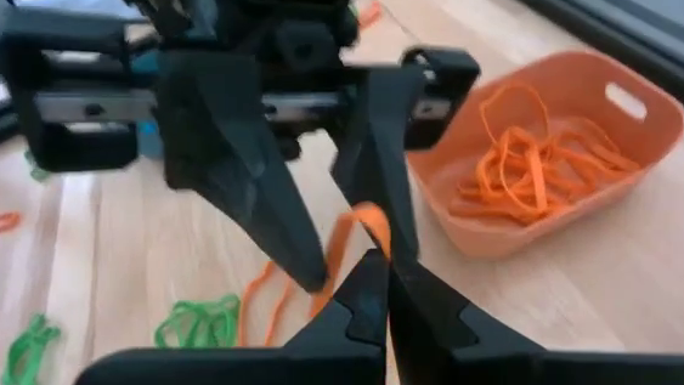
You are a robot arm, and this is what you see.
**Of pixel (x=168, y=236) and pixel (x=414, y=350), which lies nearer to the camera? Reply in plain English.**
Between pixel (x=168, y=236) and pixel (x=414, y=350), the one closer to the camera is pixel (x=414, y=350).

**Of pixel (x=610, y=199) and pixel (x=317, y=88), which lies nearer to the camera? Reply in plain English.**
Between pixel (x=610, y=199) and pixel (x=317, y=88), the one closer to the camera is pixel (x=317, y=88).

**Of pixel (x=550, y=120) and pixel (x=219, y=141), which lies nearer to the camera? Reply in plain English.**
Between pixel (x=550, y=120) and pixel (x=219, y=141), the one closer to the camera is pixel (x=219, y=141).

